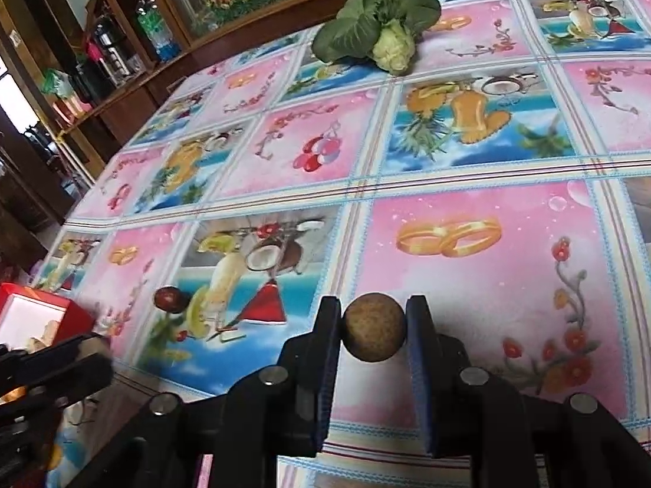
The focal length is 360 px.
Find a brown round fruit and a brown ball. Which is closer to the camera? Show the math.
Brown round fruit: pixel (169, 297), depth ~ 19.5 cm
Brown ball: pixel (375, 329), depth ~ 10.2 cm
Depths: 10.2 < 19.5
Closer to the camera: brown ball
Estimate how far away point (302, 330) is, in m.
0.164
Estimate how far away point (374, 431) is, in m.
0.121
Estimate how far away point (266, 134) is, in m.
0.315
